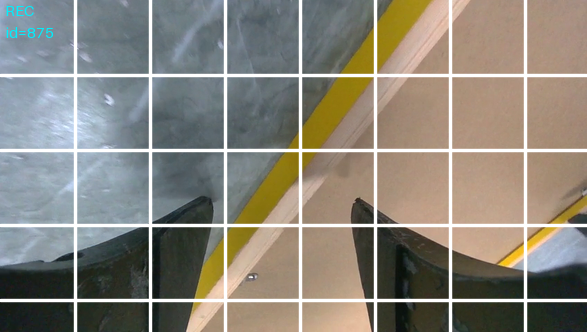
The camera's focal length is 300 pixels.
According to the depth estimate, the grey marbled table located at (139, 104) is 11.3 cm from the camera.
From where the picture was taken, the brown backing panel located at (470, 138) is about 18.3 cm away.
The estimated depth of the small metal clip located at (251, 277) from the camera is 19.1 cm.
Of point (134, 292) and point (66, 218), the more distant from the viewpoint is point (66, 218).
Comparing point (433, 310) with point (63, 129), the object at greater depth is point (63, 129).
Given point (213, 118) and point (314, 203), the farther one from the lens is point (314, 203).
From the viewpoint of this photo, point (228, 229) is 17.2 cm away.
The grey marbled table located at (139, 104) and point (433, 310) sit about 11.6 cm from each other.
